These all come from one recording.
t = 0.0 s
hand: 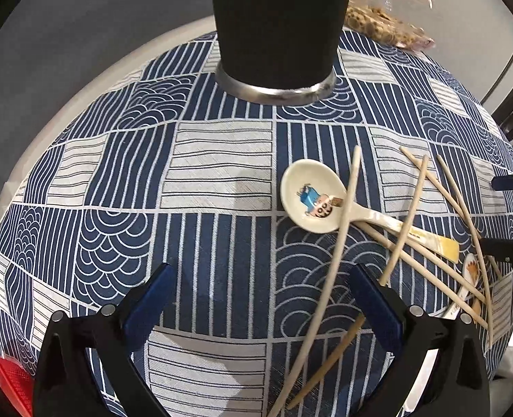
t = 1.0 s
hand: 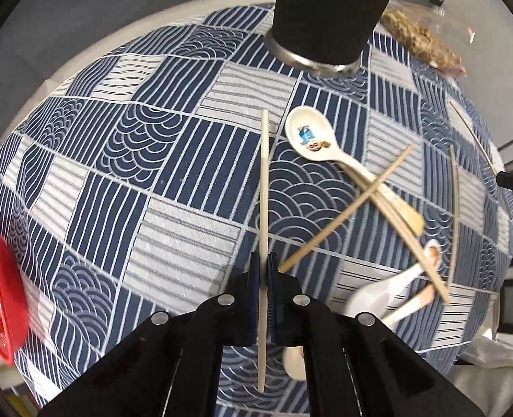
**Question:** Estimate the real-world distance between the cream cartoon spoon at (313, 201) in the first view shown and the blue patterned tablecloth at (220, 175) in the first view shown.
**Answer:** 6.1 cm

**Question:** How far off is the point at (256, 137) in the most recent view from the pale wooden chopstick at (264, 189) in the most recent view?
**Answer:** 4.7 cm

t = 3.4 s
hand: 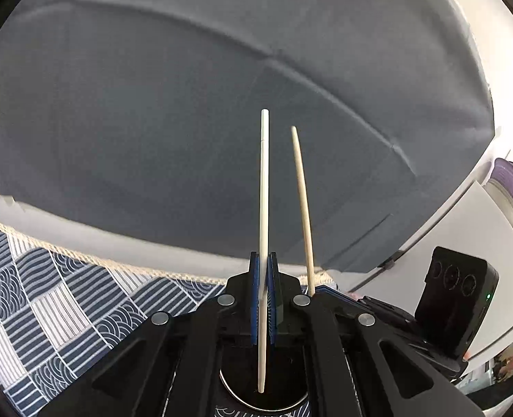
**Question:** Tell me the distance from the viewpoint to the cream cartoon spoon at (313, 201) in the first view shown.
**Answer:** 12.2 cm

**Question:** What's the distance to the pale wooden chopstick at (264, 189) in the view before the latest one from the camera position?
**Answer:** 14.1 cm

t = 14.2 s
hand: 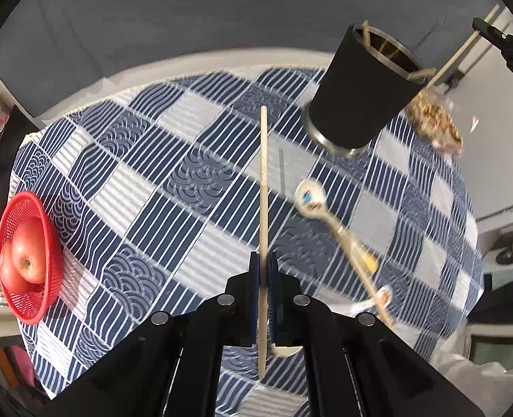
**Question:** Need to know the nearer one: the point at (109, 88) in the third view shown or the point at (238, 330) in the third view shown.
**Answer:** the point at (238, 330) in the third view shown

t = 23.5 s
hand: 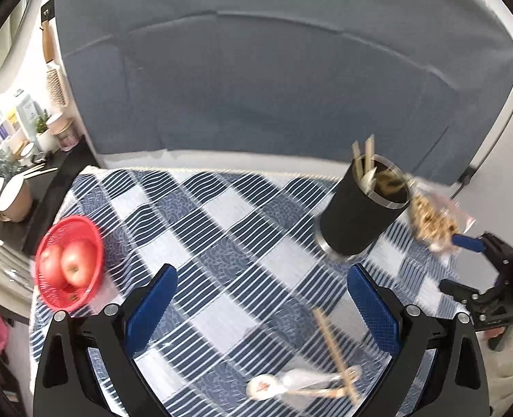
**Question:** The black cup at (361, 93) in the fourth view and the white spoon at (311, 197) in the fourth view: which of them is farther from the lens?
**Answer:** the white spoon

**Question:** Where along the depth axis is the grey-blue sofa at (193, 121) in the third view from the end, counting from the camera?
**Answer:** 19.0 cm

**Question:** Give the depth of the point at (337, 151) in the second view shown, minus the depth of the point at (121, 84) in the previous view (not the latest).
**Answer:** -13.8 cm

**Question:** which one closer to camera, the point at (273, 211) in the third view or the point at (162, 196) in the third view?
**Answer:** the point at (162, 196) in the third view

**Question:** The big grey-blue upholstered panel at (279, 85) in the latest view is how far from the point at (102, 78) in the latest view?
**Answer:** 37.1 cm

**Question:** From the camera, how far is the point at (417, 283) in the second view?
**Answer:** 14.1 cm

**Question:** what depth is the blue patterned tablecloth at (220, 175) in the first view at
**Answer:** 13.4 cm

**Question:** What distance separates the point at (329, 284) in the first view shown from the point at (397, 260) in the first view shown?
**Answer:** 4.5 cm

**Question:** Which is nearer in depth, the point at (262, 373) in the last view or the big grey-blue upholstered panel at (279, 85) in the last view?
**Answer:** the point at (262, 373) in the last view

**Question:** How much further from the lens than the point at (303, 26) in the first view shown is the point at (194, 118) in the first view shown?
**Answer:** 5.7 cm

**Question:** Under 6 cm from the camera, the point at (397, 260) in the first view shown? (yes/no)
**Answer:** no

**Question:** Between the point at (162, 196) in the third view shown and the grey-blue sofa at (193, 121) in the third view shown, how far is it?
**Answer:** 10.9 cm

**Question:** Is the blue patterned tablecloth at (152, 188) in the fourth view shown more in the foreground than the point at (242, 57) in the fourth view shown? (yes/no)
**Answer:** yes

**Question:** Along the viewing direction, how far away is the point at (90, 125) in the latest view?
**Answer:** 38.3 cm

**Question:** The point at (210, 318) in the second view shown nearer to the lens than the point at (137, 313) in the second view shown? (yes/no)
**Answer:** yes

